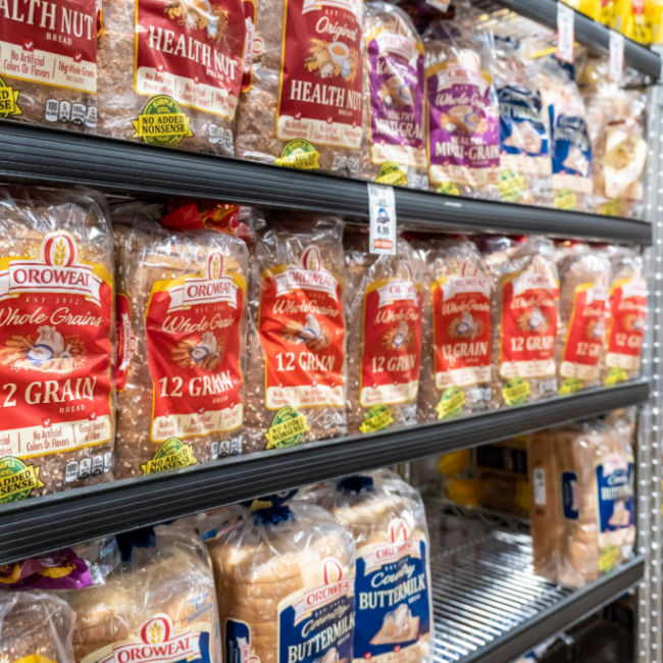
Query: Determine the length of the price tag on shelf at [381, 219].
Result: 3.1 in
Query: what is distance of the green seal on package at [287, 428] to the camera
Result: 43.9 in
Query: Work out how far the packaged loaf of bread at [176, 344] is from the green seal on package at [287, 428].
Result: 6.9 in
